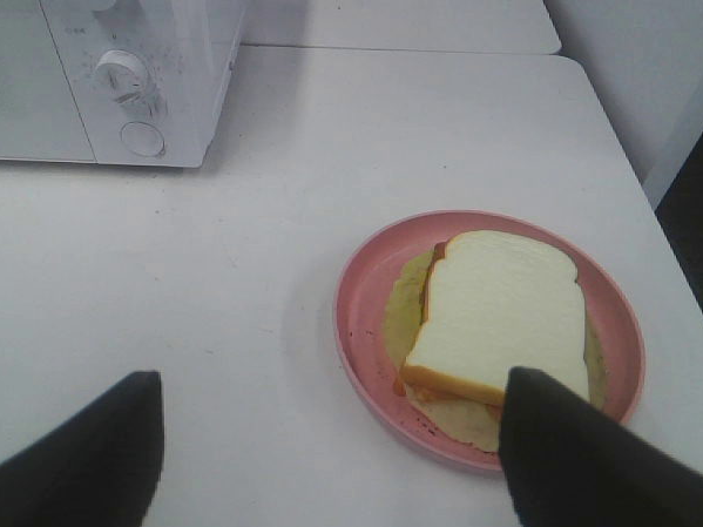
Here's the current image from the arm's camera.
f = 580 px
Which vertical way does the arm shift, in its camera's picture, to aim straight at the round white knob at (120, 71)?
Answer: up
I want to know how far the round button at (141, 137) is from the camera. In inches, please. A rough figure will do. Write numbers in words.
Answer: twenty inches
To center the microwave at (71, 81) on the gripper's axis, what sideways and vertical motion is required? In inches, please. A rough figure will do. Write numbers in words.
Answer: eight inches left and one inch up
which way to nudge the arm for the pink plate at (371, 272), left or right
Answer: right
My fingers vs the round white knob at (120, 71): how far apart, left to right? In inches, please. A rough figure will do. Write numbers in words.
Answer: six inches left
Compute the lateral displacement of the round button at (141, 137) from the center of the fingertips. In inches, please. A rough figure will do. Write numbers in words.
Answer: six inches left
